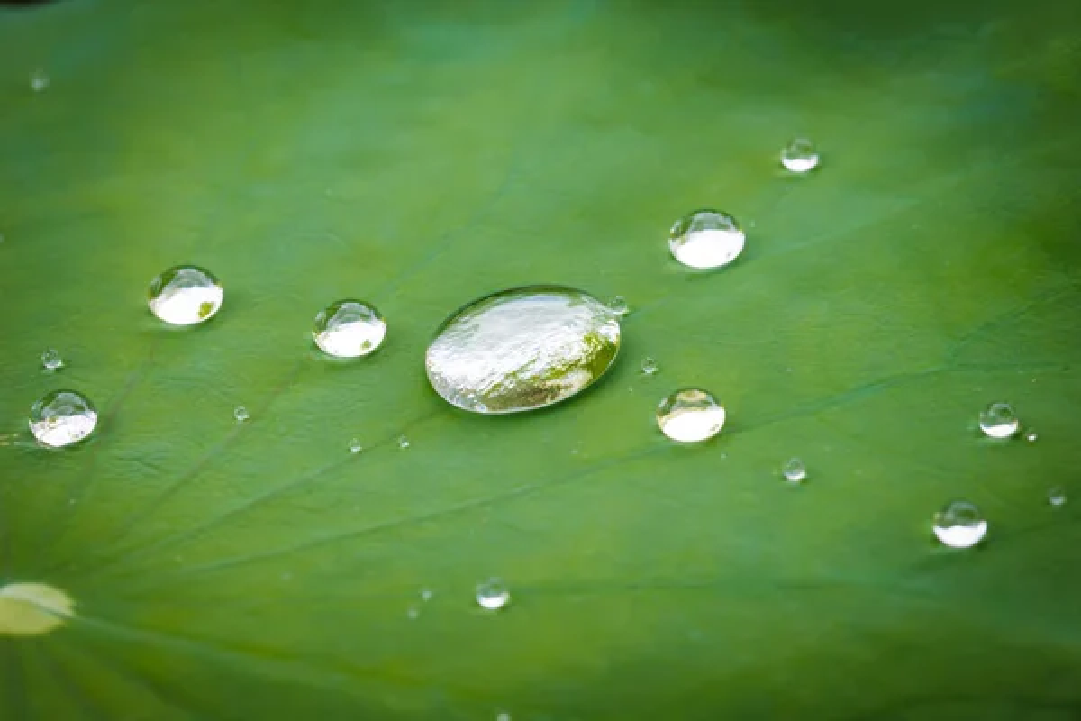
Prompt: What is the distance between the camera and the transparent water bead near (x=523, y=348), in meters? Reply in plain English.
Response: Looking through the camera, the transparent water bead near (x=523, y=348) is about 0.188 m away.

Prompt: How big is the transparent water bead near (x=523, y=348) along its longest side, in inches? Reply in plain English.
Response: Judging from the image, the transparent water bead near (x=523, y=348) is about 0.7 in long.

